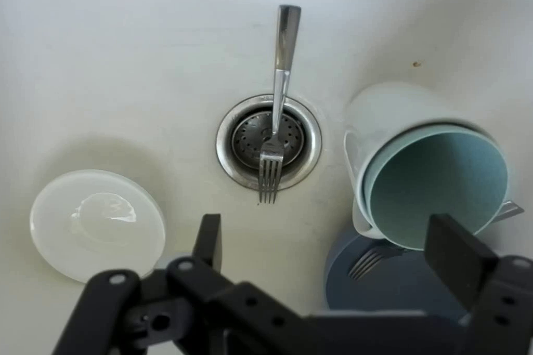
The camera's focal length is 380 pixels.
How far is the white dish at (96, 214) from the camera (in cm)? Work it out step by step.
Physical span: about 13.9 cm
Edge pixels: (30, 231), (163, 217)
Apparent span = sqrt((163 - 30)^2 + (231 - 217)^2) = 134 px
Distance = focal length * physical span / apparent span = 380 * 13.9 / 134 = 39.4 cm
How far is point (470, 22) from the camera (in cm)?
34.6
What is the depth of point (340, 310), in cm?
48.7
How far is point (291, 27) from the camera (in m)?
0.349
